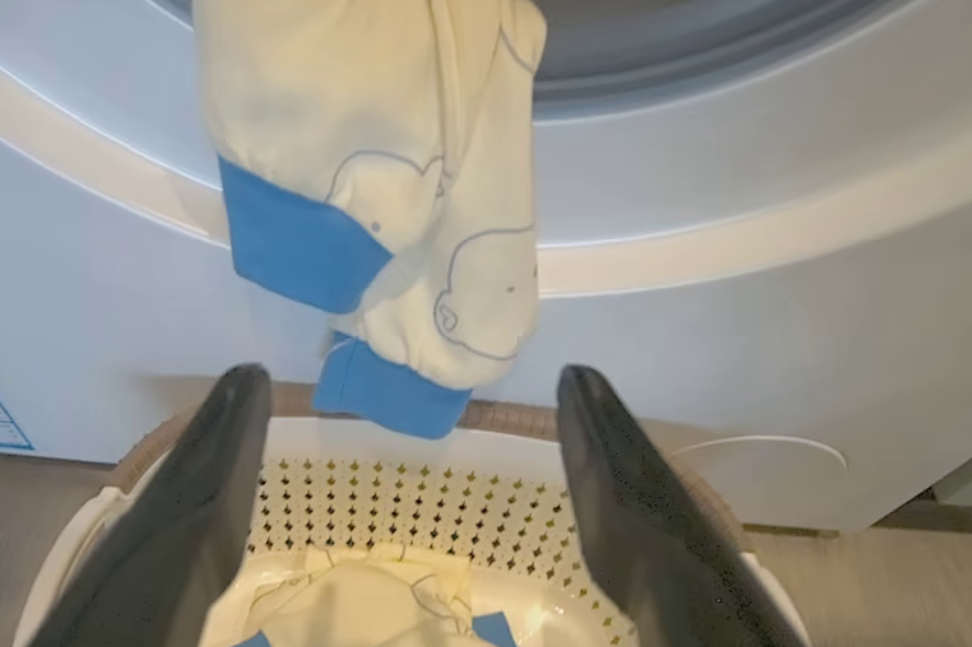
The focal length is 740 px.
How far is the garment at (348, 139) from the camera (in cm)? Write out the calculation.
Real size ≈ 10.6 cm
Edges: (220, 165), (529, 103)
Size in the image = √((529 − 220)² + (165 − 103)²) = 315 px
Depth = focal length × real size ÷ size in the image = 740 × 10.6 ÷ 315 = 24.9 cm
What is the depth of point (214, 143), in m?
0.255
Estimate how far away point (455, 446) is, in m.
0.382
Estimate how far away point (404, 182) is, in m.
0.245
